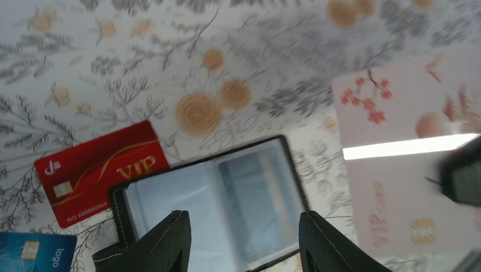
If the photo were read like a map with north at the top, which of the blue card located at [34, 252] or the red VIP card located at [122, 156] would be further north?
the red VIP card
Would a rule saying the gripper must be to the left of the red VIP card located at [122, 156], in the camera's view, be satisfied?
no
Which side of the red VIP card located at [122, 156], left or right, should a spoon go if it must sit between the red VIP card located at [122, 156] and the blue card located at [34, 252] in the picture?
left
